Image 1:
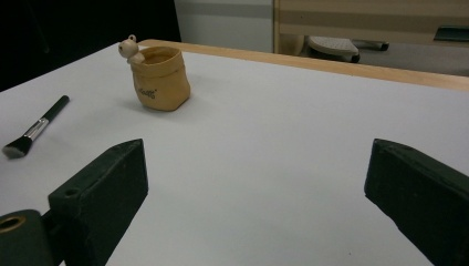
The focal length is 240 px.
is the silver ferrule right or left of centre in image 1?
left
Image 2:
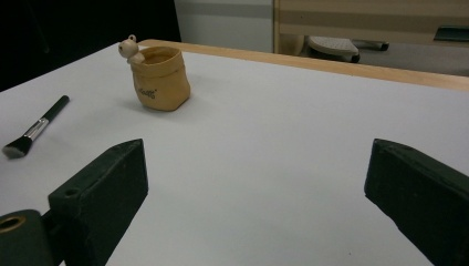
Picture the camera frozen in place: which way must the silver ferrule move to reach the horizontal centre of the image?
right
